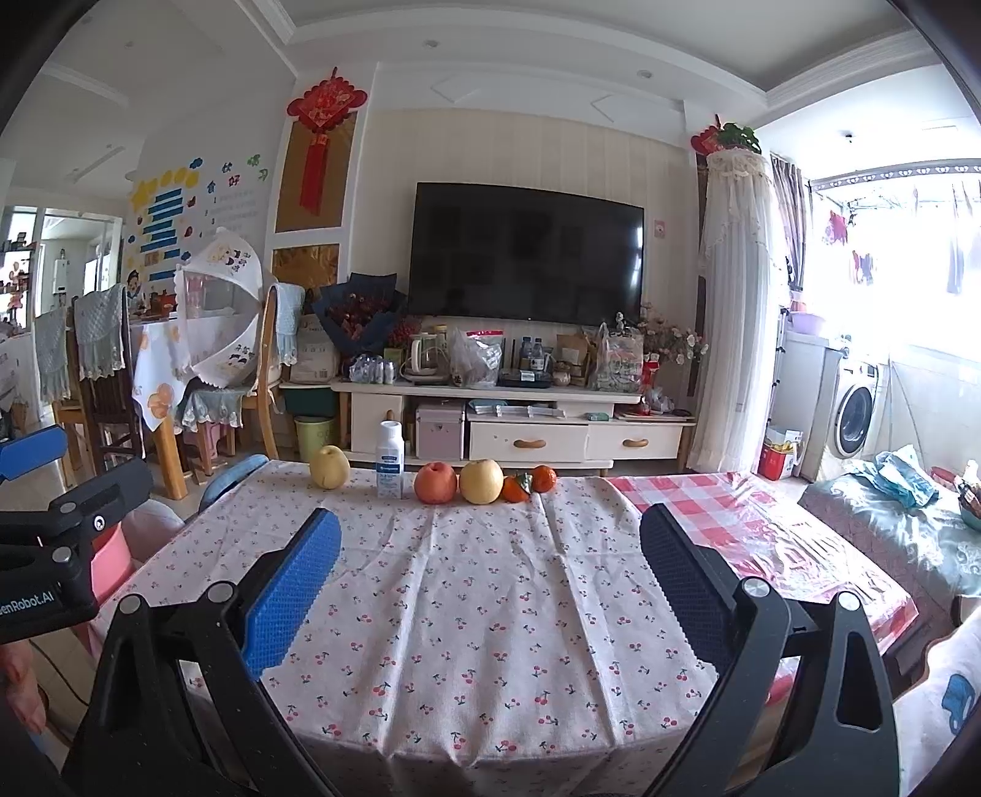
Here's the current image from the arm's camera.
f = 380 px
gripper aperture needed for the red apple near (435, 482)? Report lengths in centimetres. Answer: About 8 centimetres.
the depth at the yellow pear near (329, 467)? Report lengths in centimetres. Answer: About 64 centimetres.
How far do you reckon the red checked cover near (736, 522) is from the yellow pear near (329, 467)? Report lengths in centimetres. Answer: About 77 centimetres.
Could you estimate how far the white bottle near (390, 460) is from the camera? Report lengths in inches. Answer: About 25 inches.
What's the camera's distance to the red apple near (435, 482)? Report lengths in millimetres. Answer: About 630 millimetres.
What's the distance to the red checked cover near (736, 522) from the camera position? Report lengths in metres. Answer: About 0.59 metres.
